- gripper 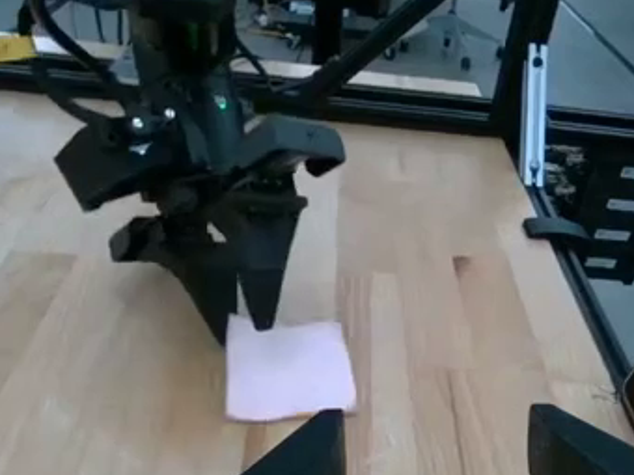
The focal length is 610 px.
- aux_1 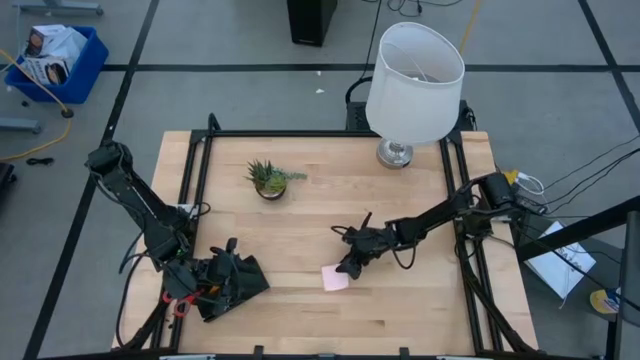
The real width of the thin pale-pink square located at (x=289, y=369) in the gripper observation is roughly 2.9 inches.
